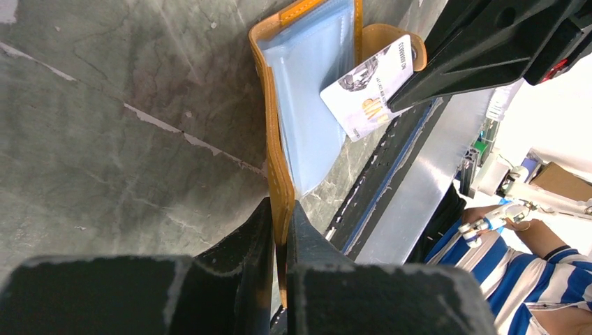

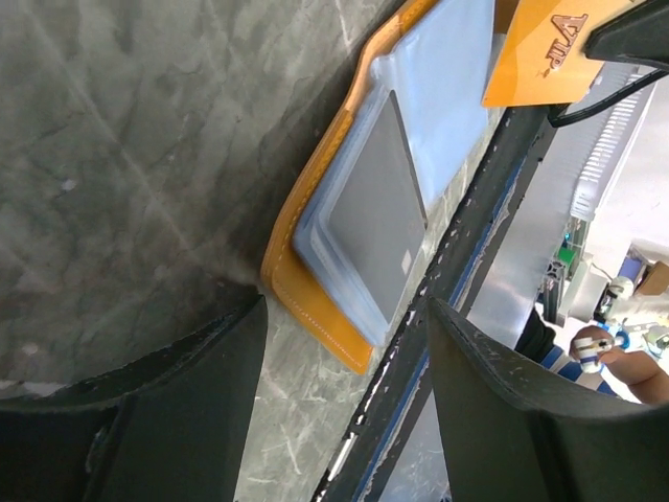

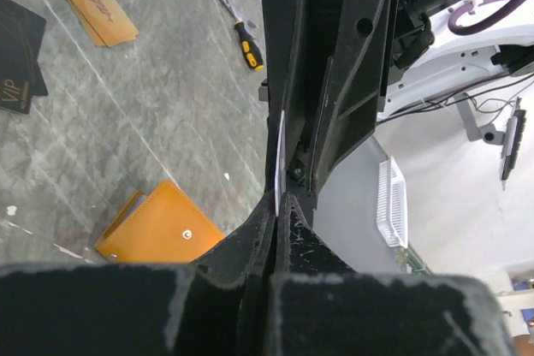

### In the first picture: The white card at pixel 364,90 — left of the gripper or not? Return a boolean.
False

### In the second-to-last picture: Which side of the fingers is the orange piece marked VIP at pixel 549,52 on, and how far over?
Right by 8.8 centimetres

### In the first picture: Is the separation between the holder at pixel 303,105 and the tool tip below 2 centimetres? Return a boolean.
False

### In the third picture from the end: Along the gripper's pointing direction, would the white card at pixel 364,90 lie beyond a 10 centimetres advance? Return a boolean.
False

